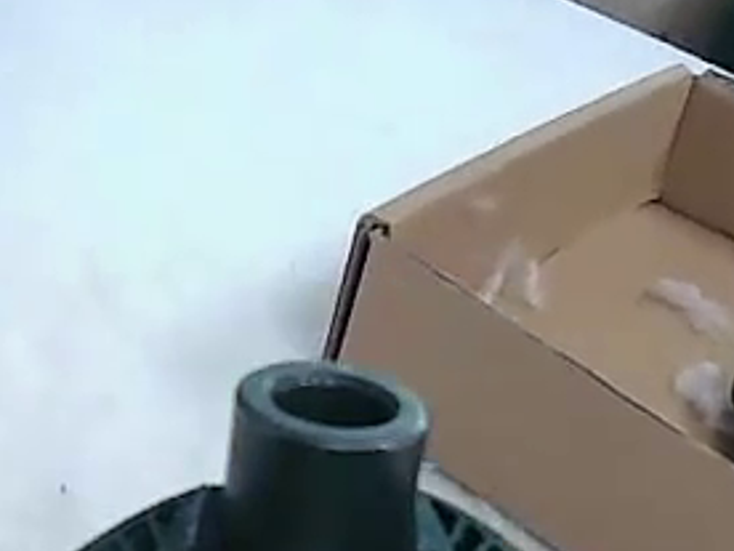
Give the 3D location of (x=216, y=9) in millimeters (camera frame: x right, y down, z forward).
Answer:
(-54, -95, 434)

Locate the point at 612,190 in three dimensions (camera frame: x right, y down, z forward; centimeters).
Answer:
(6.8, -2.3, 33.5)

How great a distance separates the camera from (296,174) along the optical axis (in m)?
0.342

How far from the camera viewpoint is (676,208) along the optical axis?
1.185ft

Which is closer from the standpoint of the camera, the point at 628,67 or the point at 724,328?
the point at 724,328

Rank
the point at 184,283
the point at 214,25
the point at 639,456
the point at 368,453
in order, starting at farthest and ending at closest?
the point at 214,25 > the point at 184,283 > the point at 639,456 > the point at 368,453

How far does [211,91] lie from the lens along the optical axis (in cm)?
37.6

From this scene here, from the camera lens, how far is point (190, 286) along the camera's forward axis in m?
0.283

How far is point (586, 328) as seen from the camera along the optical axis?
296 mm

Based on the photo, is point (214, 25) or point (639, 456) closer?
point (639, 456)

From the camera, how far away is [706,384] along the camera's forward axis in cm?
28.6

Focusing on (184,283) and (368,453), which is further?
(184,283)

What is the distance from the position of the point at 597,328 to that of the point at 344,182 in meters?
0.088

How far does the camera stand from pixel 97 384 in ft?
0.808

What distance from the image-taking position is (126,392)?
246 mm

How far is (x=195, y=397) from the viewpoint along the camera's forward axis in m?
0.249

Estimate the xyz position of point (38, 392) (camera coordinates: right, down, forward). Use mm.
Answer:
(-66, 24, 240)

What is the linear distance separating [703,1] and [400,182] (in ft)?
4.305

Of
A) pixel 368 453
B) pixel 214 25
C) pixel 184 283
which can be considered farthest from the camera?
pixel 214 25

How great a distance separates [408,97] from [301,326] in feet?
0.482

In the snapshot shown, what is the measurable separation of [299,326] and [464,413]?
61mm

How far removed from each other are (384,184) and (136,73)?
9.0 cm

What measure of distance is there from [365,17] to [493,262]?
0.200 m
